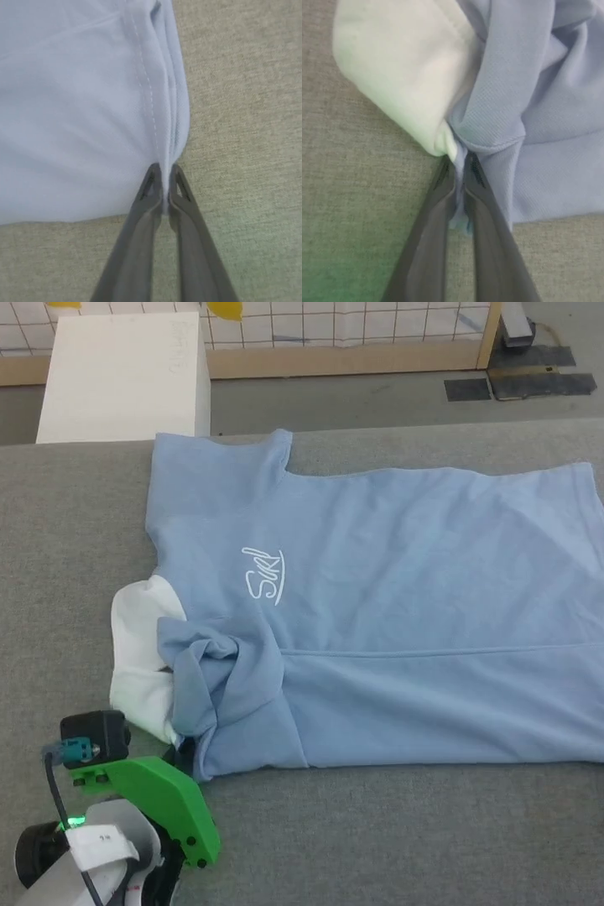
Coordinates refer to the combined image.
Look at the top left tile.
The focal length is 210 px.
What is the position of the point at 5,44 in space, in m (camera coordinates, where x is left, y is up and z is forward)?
(0.083, 0.061, 0.118)

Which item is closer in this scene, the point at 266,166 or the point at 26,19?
the point at 266,166

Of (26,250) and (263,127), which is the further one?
(26,250)

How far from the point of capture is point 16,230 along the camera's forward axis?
0.406 feet

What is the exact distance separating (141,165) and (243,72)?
0.068 m

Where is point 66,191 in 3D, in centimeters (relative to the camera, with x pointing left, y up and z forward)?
(4.5, -2.2, 11.3)

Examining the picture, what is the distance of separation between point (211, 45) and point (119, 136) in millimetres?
65

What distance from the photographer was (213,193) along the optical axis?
102 millimetres

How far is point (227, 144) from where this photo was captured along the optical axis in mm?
100

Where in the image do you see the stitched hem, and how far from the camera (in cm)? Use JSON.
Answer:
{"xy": [160, 105], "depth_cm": 10.1}

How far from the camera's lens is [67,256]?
0.117m

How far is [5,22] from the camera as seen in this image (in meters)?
0.119

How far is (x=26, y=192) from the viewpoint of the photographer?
116 millimetres

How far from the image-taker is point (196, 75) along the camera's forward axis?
0.341ft

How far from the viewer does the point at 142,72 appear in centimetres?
10.5

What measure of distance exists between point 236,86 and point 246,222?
0.219ft
